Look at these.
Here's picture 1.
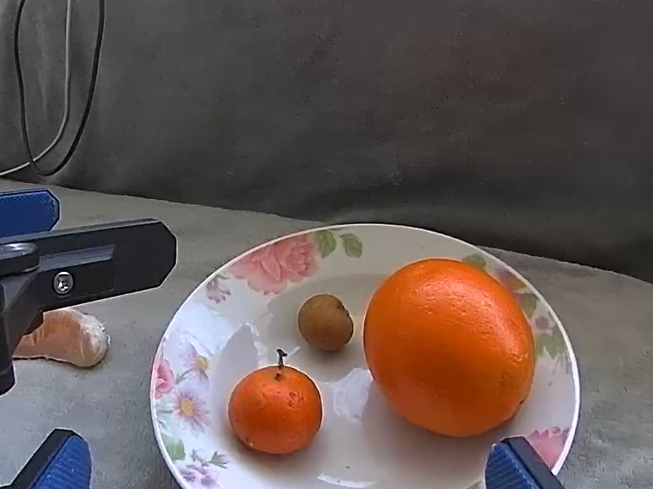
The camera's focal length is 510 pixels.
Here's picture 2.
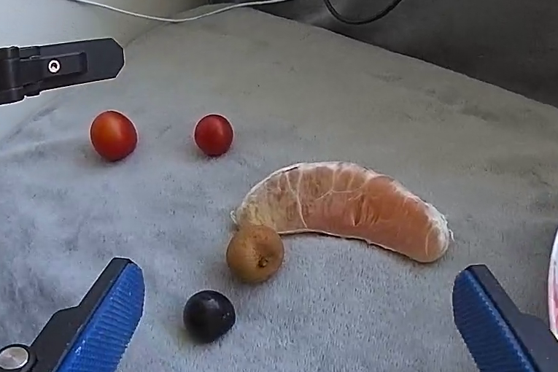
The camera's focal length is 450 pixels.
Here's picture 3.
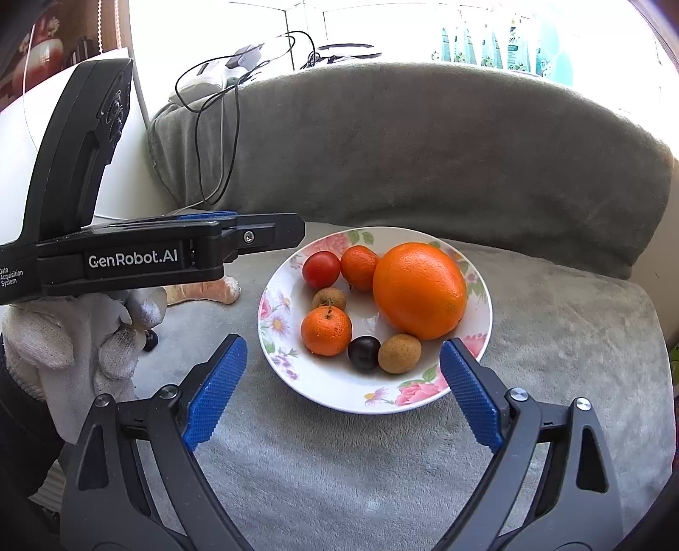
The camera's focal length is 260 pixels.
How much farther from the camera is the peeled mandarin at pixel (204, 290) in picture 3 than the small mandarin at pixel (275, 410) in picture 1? 6.6 cm
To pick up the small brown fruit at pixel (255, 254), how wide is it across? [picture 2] 2.7 cm
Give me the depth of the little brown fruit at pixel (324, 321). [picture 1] 23.3 cm
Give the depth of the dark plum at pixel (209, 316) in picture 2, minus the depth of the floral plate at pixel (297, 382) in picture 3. 3.7 cm
